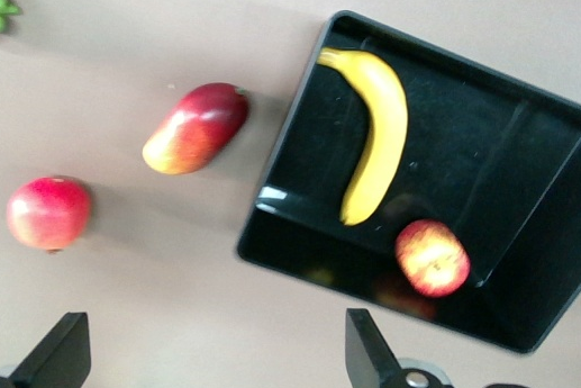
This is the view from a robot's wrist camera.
**If the goal is to get the apple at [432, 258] farther from the photo's vertical midline, should I tap its left or right side?**
left

**If the camera panned right, would the apple's distance from the centre of the view grow?**
no

